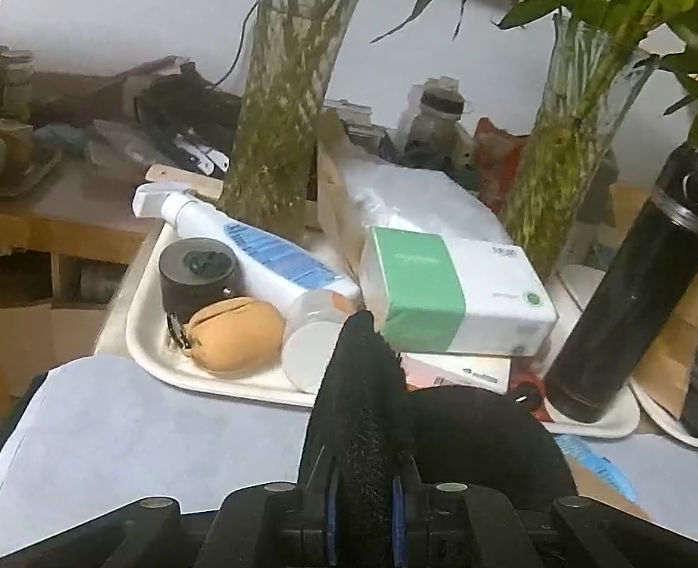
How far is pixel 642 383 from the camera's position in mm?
477

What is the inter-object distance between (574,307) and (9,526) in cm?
55.9

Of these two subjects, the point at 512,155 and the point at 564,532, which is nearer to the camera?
the point at 564,532

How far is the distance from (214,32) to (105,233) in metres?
0.442

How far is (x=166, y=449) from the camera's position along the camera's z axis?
309 millimetres

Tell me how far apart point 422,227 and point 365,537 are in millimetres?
357

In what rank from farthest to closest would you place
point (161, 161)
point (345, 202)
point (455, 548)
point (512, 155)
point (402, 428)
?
1. point (512, 155)
2. point (161, 161)
3. point (345, 202)
4. point (402, 428)
5. point (455, 548)

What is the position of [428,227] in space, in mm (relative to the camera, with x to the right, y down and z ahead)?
(64, -46, 451)

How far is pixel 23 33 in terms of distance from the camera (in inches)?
32.95

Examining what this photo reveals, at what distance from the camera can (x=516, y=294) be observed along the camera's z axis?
394mm

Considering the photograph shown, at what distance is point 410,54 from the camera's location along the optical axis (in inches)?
36.48

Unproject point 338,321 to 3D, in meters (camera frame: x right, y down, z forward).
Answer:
(-0.007, 0.024, 0.352)

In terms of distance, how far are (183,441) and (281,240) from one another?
19.7 centimetres

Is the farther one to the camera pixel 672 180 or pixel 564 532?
pixel 672 180

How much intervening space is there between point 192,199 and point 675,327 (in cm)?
45.1

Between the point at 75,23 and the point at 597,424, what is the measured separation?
1.000m

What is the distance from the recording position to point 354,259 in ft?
1.424

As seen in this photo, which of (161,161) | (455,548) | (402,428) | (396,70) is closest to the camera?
(455,548)

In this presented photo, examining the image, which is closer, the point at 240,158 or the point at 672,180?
the point at 672,180

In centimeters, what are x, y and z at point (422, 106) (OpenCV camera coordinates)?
(10.8, -26.7, 81.0)

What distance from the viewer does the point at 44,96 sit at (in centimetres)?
82.4

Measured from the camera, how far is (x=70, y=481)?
272mm

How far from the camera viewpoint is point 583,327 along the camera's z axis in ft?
1.370
